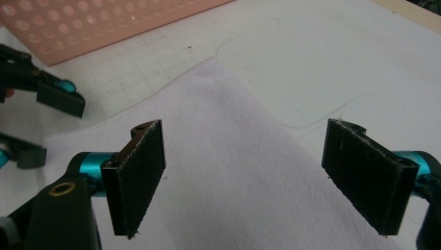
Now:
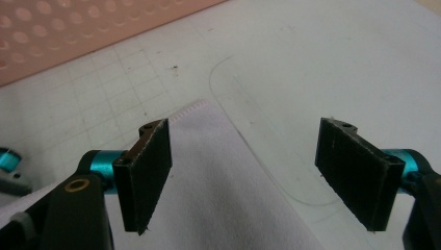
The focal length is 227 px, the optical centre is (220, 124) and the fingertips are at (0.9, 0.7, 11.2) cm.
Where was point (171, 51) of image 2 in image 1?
[185, 37]
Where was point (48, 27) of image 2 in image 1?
[83, 21]
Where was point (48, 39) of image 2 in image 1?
[82, 30]
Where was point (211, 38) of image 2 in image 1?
[216, 27]
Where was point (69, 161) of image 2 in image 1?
[112, 109]
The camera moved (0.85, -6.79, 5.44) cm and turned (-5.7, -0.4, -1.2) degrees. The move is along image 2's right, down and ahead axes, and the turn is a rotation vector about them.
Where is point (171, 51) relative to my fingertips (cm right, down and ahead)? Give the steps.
Match in image 1: (185, 37)
Lens distortion: small
With the camera's turn undone = (185, 37) rotated by (5.7, 0.4, 1.2) degrees = (187, 9)
Shift in y = 9 − 51 = -42 px
Pixels from centre = 9 − 124 = -115 px
Depth = (focal length × move down − pixels from centre × move ahead) / shift = (227 × (-6.79) − (-115) × 5.44) / (-42) = (-1541.33 − (-625.6)) / (-42) = -915.73 / (-42) = 21.8 cm
Right of the camera = (x − centre x) × depth / focal length = (171 − 220) × 21.8 / 227 = -4.7 cm
Down from the camera = (y − centre y) × depth / focal length = (51 − 124) × 21.8 / 227 = -7.0 cm
Offset = (right, down, depth) − fingertips = (-4.7, -7.0, 21.8) − (0.9, 0.7, 11.2) = (-5.6, -7.7, 10.6) cm
Between the fingers? no
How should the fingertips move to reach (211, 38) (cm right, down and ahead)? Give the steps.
Match in image 1: (216, 27)
Lens distortion: small
With the camera's turn undone = (216, 27) rotated by (5.7, 0.4, 1.2) degrees = (220, -1)
Shift in y = -1 − 38 = -39 px
Pixels from centre = -1 − 124 = -125 px
Depth = (focal length × move down − pixels from centre × move ahead) / shift = (227 × (-6.79) − (-125) × 5.44) / (-39) = (-1541.33 − (-680)) / (-39) = -861.33 / (-39) = 22.1 cm
Right of the camera = (x − centre x) × depth / focal length = (211 − 220) × 22.1 / 227 = -0.9 cm
Down from the camera = (y − centre y) × depth / focal length = (38 − 124) × 22.1 / 227 = -8.4 cm
Offset = (right, down, depth) − fingertips = (-0.9, -8.4, 22.1) − (0.9, 0.7, 11.2) = (-1.8, -9.1, 10.9) cm
Between the fingers? no
